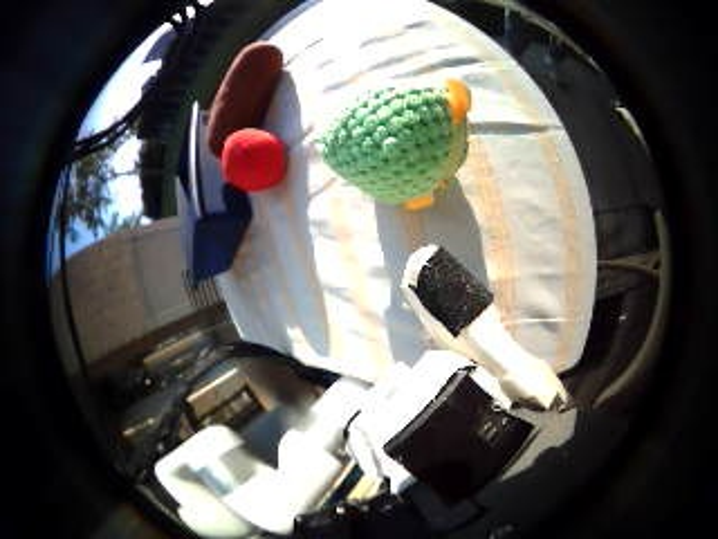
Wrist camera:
**Could you work out the distance between the surface at <265, 216> and the surface at <252, 236>?
a) 1.6 inches
b) 1.2 inches
c) 2.3 inches
d) 0.8 inches**
c) 2.3 inches

**Which is the closer of the two, the surface at <355, 358> or the surface at <344, 216>?
a) the surface at <344, 216>
b) the surface at <355, 358>**
a) the surface at <344, 216>

**In this picture, how far from the camera is the surface at <387, 367>?
a) 7.0 inches
b) 13.1 inches**
a) 7.0 inches

**Identify the one closer to the camera: the surface at <252, 236> or the surface at <342, 414>.
a) the surface at <252, 236>
b) the surface at <342, 414>**
b) the surface at <342, 414>

**Could you estimate how far the surface at <232, 189> is from the camera?
a) 8.6 inches
b) 3.0 inches
c) 1.8 inches
d) 5.1 inches**
a) 8.6 inches

**How far from the camera would you say the surface at <265, 216> is?
a) 8.8 inches
b) 4.7 inches**
a) 8.8 inches

**How far from the surface at <355, 358> is the surface at <344, 216>?
a) 6.7 inches
b) 11.1 inches**
a) 6.7 inches

